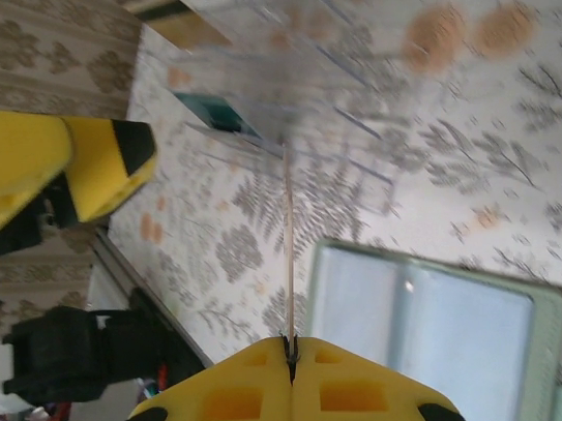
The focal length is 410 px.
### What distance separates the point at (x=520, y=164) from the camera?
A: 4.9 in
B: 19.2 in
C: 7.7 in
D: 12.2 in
C

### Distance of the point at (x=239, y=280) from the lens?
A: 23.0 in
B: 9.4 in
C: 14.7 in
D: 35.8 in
C

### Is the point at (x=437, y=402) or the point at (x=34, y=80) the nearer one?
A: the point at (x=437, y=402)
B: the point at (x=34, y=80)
A

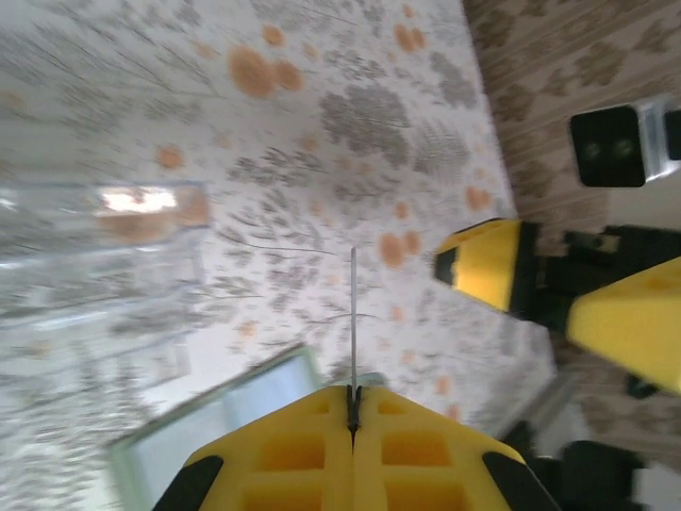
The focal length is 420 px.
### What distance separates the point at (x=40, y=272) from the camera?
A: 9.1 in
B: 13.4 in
A

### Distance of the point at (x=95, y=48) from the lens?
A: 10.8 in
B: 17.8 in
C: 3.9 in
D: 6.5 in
A

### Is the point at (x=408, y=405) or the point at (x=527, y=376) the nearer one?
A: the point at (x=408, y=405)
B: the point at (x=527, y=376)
A

